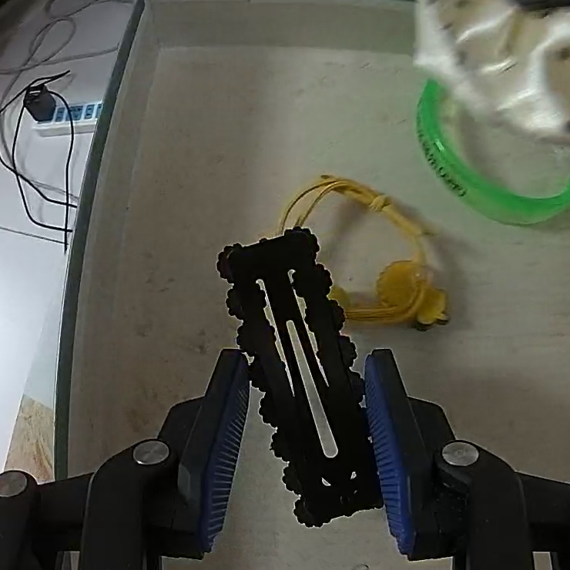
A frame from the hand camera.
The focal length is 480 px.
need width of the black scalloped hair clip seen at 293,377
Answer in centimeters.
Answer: 2.6 cm
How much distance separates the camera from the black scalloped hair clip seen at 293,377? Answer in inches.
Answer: 4.7 in
